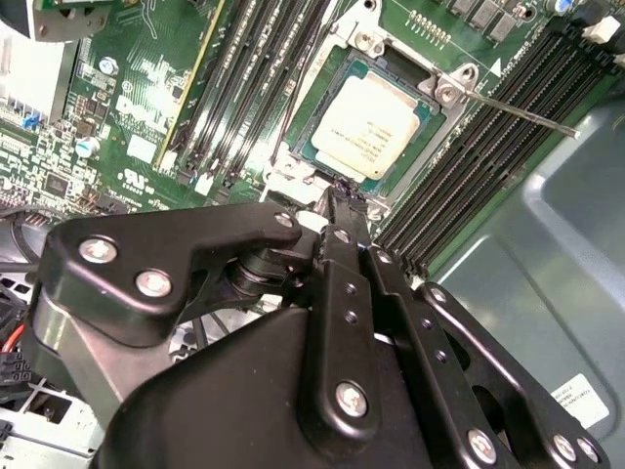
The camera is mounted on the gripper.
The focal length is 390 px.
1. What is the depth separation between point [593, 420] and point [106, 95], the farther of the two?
60 mm.
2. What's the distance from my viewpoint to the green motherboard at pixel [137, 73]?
184 mm.
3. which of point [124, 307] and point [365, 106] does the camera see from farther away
Point [365, 106].
